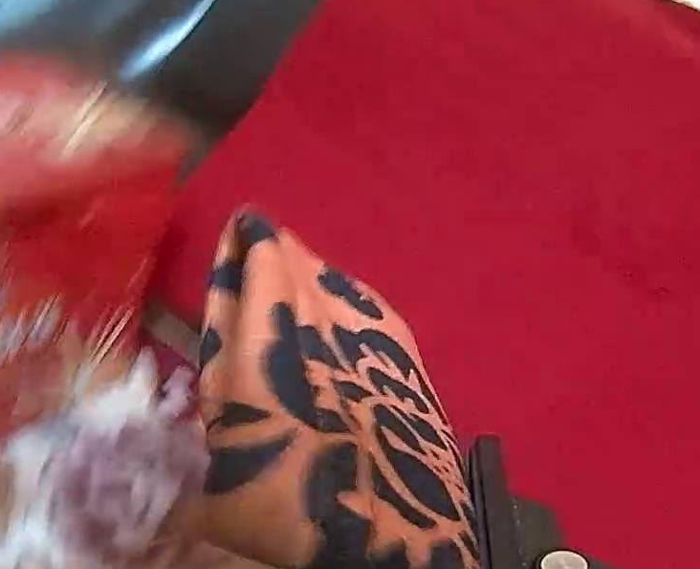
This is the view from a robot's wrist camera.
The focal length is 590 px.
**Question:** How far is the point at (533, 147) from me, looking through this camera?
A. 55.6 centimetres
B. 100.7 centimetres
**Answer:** A

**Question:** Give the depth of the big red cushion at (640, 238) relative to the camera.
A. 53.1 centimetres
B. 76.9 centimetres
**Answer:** A

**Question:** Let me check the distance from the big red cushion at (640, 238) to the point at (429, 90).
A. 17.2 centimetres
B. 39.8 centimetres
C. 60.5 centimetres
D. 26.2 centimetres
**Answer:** D

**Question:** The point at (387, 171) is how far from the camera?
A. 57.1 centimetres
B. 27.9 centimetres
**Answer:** A

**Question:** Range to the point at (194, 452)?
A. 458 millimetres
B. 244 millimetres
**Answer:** A

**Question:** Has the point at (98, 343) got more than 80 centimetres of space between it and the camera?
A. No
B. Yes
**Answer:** A

